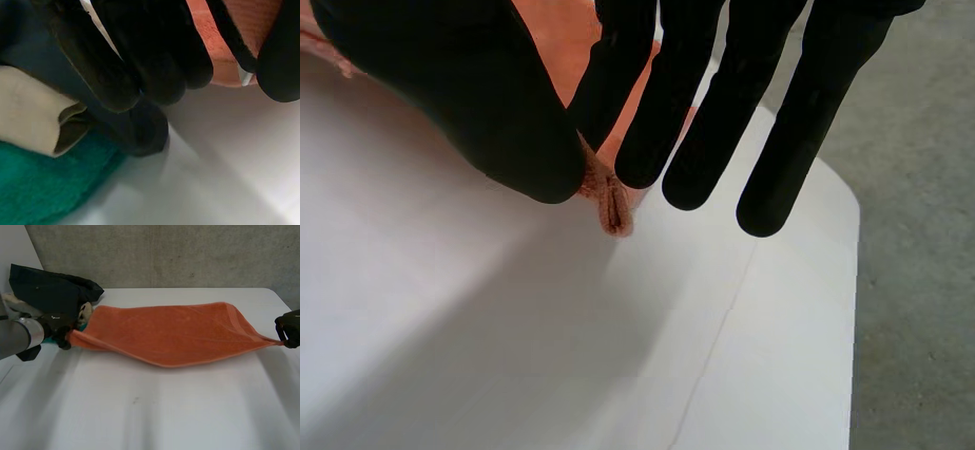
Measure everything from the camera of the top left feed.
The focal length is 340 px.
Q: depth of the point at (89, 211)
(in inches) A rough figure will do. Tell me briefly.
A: The point at (89, 211) sits 10 inches from the camera.
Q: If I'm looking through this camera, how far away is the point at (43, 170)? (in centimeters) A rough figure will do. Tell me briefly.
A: The camera sees the point at (43, 170) at a depth of 23 centimeters.
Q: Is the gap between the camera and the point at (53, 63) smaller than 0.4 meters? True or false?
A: True
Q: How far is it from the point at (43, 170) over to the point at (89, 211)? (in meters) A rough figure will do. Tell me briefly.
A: As the crow flies, the point at (43, 170) to the point at (89, 211) is 0.05 meters.
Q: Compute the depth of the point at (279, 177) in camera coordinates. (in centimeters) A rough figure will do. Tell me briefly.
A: The camera is separated from the point at (279, 177) by 20 centimeters.
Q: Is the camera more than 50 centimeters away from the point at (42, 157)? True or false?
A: False
